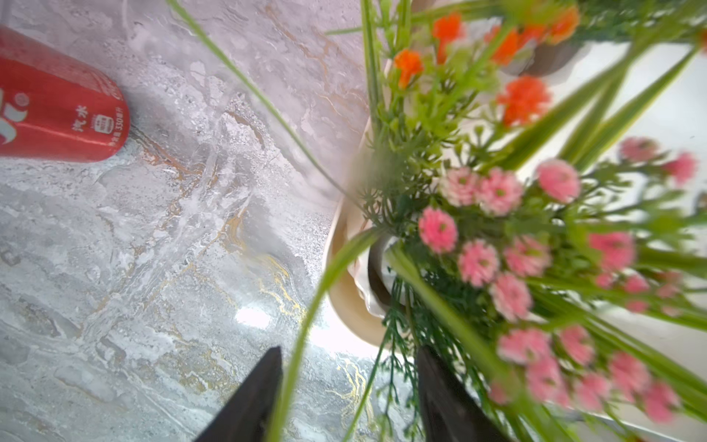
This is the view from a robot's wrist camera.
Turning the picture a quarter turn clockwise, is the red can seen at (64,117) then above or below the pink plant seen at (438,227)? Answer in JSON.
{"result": "above"}
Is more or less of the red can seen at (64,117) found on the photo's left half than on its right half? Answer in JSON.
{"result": "more"}
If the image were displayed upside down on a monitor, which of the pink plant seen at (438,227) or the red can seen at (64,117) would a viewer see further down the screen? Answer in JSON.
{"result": "the red can"}
